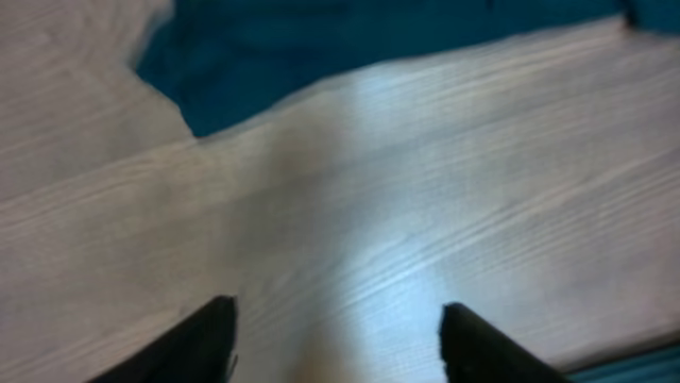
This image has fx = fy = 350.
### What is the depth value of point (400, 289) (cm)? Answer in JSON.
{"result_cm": 36.0}

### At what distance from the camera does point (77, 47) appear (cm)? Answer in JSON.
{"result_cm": 29.7}

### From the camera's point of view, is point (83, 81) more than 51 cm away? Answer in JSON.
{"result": false}

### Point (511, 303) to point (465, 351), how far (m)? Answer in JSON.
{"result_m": 0.334}

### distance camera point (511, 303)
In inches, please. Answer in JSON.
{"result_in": 14.4}

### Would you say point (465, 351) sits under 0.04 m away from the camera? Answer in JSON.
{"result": false}

